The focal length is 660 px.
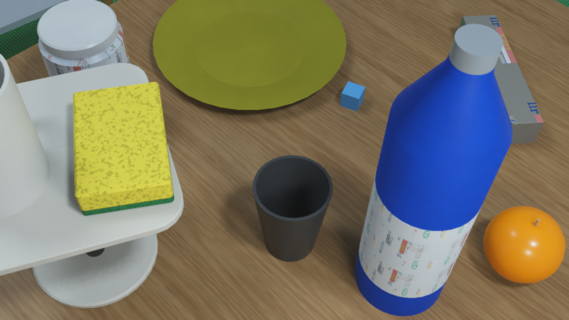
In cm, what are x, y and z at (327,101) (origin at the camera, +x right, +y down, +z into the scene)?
(5.2, -7.1, 79.9)

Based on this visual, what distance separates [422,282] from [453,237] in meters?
0.074

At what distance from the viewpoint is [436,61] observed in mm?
847

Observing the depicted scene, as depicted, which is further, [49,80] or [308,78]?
[308,78]

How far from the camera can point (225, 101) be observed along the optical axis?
2.533 ft

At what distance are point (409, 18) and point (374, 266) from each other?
0.431 metres

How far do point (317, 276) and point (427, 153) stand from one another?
0.248m

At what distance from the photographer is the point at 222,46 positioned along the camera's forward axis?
84.9cm

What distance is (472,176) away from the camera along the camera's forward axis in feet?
1.486

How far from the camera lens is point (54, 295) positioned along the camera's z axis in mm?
626

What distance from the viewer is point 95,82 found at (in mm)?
590

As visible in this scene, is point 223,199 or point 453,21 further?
point 453,21

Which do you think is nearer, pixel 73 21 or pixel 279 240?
pixel 279 240

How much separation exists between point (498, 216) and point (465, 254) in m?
0.059

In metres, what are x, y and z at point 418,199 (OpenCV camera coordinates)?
(0.098, 0.029, 0.482)

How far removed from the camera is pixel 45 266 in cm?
64.4

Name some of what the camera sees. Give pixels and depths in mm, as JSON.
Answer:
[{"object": "cup", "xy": [291, 198], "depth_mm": 667}, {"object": "sponge", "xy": [120, 149], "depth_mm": 509}, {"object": "bottle", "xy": [433, 175], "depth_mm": 456}, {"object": "plate", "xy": [249, 50], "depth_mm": 845}]

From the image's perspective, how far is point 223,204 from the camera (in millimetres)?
704
